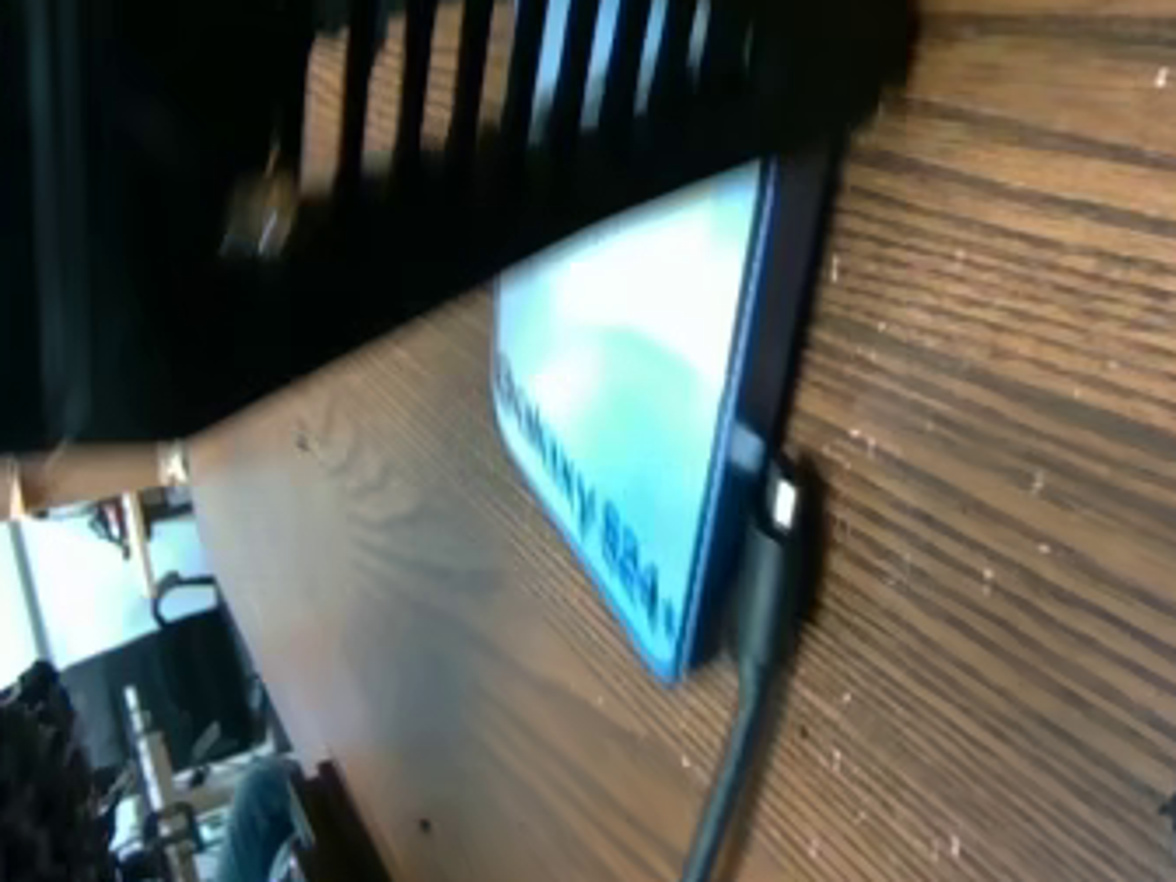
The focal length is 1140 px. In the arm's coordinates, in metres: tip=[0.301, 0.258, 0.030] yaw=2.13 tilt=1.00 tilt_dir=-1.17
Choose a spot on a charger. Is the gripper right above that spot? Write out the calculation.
Charger: pixel (771, 519)
Where the gripper would land: (1035, 595)
Gap right in the picture ≈ -0.039 m
Gap up in the picture ≈ -0.006 m, after correcting for the viewing angle (in raw pixels, the point is above the landing spot)
Picture right, in the arm's axes = (cos(yaw), sin(yaw)) = (cos(2.13), sin(2.13)) = (-0.531, 0.848)
Picture up, in the arm's axes = (-sin(yaw), cos(yaw)) = (-0.848, -0.531)
Move = gap right · picture right + gap up · picture up = -0.039 · (-0.531, 0.848) + (-0.006) · (-0.848, -0.531) = (0.026, -0.030) m
New position = tip + move = (0.301, 0.258) + (0.026, -0.030) = (0.327, 0.228) m
Length of the move = √(0.026² + (-0.030)²) = 0.040 m
Lined up (within 0.02 m)? 0.040 ≥ 0.02, so no
